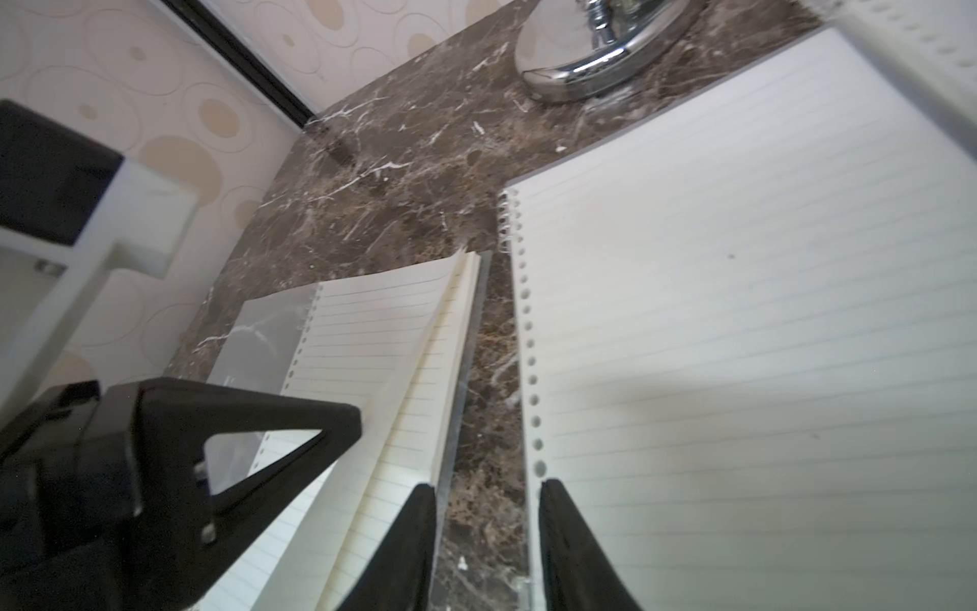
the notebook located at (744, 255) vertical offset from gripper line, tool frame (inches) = up 1.6
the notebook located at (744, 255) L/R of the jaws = right
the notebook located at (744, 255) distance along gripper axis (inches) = 3.0
